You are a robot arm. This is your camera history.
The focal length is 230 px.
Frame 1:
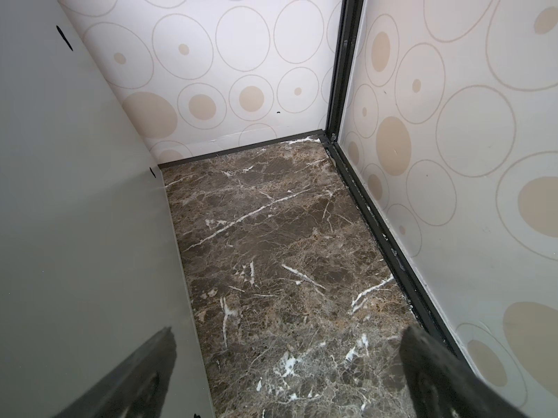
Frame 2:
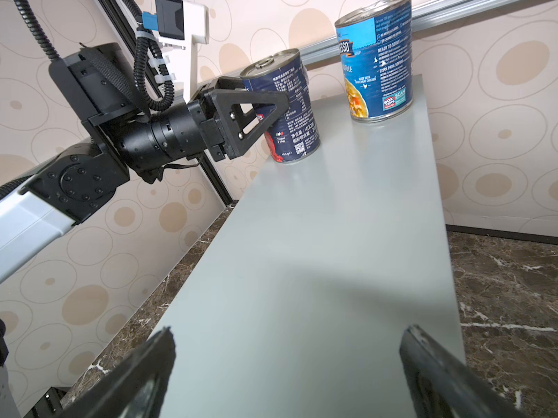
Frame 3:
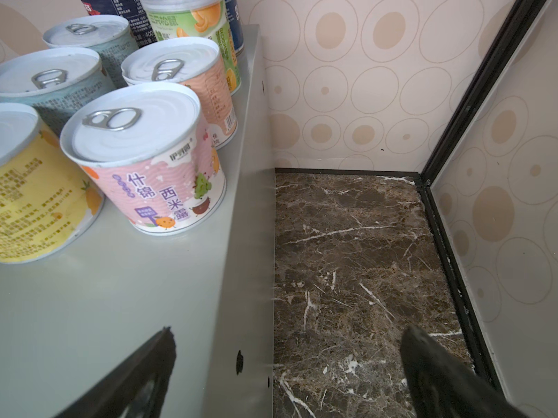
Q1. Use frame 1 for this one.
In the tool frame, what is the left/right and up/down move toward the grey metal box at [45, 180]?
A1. The move is 194 millimetres left and 21 millimetres up.

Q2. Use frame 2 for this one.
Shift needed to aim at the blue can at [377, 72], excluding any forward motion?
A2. 106 millimetres right and 96 millimetres up in the end effector's frame.

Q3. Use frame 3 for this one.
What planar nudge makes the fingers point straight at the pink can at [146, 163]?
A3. 71 millimetres left and 54 millimetres up in the end effector's frame.

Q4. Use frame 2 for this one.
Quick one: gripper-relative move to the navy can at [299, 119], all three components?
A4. You'd move 15 millimetres right, 49 millimetres up and 234 millimetres forward.

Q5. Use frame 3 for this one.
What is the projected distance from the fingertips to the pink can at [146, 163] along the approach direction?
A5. 54 millimetres.

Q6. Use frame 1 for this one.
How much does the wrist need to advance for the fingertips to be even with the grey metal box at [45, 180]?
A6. Roughly 117 millimetres ahead of the tips.

